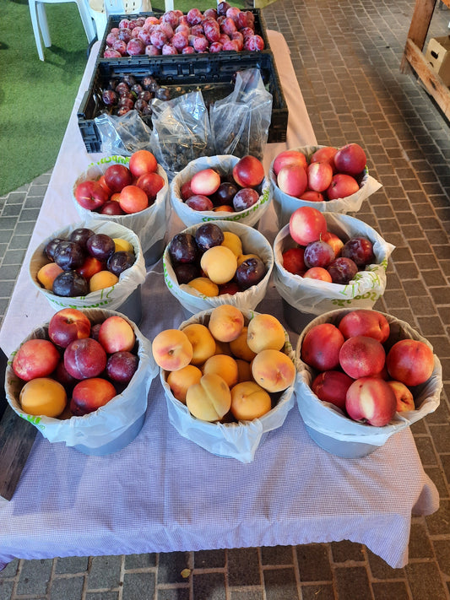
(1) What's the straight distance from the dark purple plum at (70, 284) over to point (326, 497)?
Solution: 541 mm
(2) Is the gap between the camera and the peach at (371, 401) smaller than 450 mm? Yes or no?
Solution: no
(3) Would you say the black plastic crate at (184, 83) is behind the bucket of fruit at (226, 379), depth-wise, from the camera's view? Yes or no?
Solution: yes
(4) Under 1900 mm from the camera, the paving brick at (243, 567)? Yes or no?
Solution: yes
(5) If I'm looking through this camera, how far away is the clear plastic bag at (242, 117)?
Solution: 1262 mm
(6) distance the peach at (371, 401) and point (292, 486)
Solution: 201 mm
